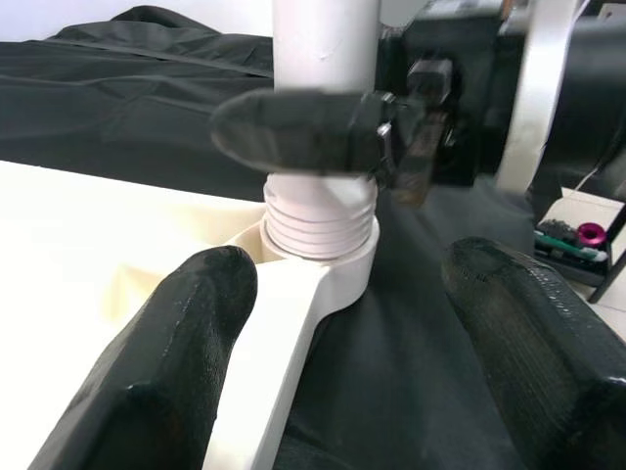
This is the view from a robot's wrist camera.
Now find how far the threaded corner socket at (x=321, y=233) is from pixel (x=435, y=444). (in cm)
10.8 centimetres
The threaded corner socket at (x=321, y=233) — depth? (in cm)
19.6 centimetres
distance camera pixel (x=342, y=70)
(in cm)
13.8 centimetres
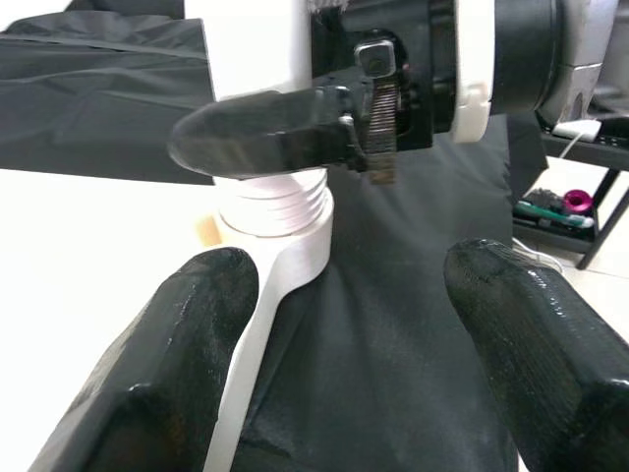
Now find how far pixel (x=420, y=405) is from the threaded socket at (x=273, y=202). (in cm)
11.8 centimetres
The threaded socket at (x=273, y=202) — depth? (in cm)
19.9 centimetres
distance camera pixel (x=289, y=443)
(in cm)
17.2 centimetres
